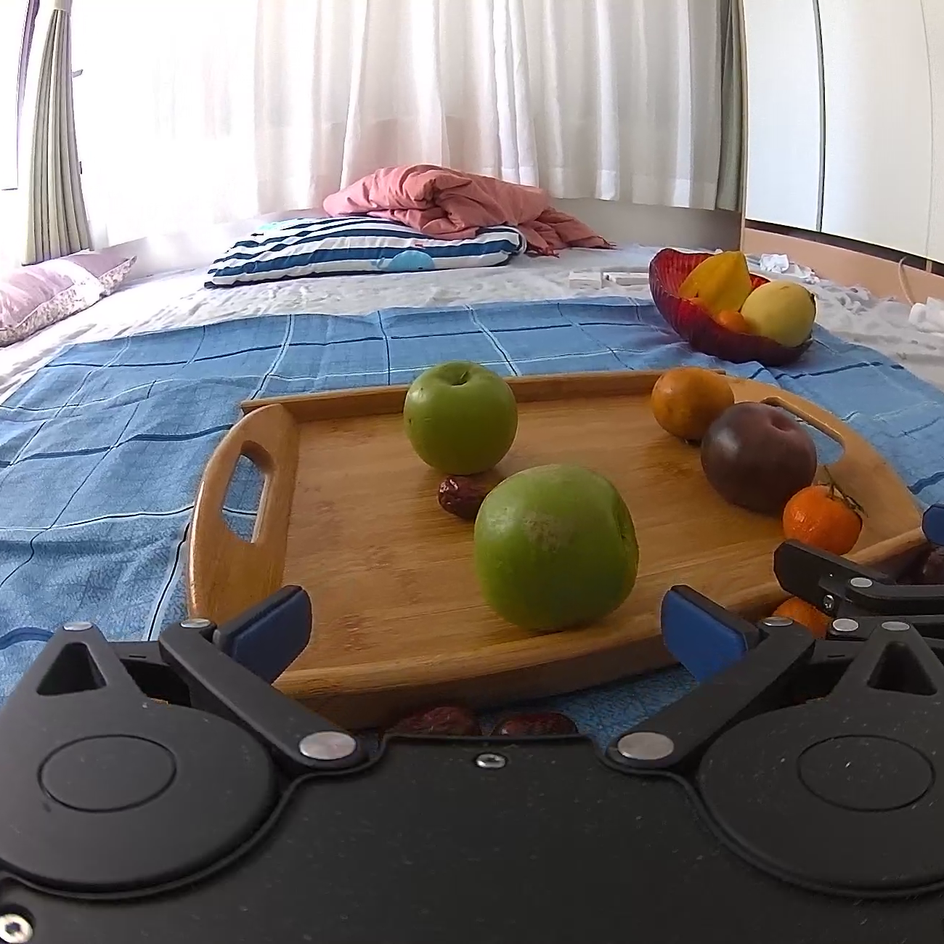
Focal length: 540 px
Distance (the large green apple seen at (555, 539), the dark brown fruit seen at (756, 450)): 14.8 cm
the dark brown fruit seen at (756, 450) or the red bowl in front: the dark brown fruit
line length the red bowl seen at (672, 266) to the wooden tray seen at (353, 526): 56.6 cm
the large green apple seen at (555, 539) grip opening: 5.6 cm
